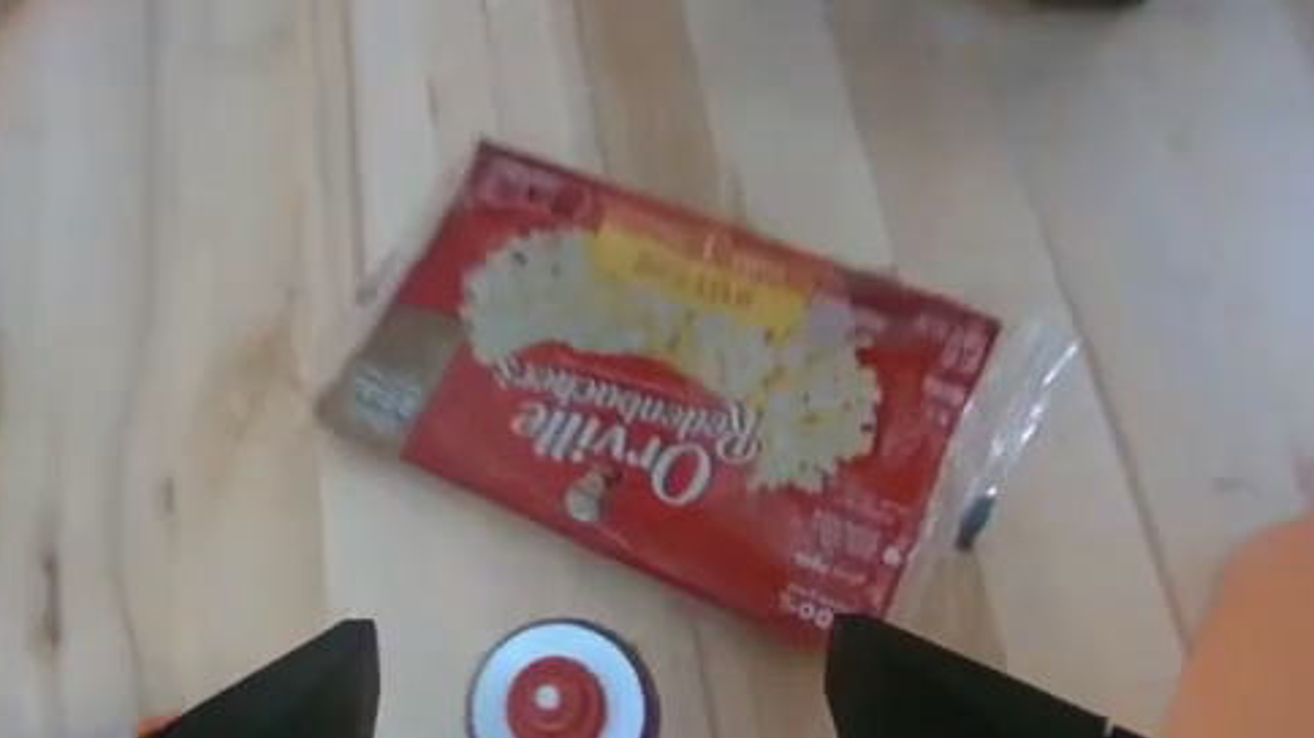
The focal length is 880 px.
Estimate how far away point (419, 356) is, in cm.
24.7
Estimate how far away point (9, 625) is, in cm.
25.2
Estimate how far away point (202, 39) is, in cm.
31.0
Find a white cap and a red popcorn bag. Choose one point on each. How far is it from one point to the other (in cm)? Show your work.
White cap: pixel (563, 717), depth ≈ 13.6 cm
Red popcorn bag: pixel (680, 383), depth ≈ 23.9 cm
Gap in the image plane ≈ 7.4 cm
Depth gap = 23.9 − 13.6 = 10.3 cm
Total distance = √(gap in the image plane² + depth gap²) = √(7.4² + 10.3²) = 12.7 cm
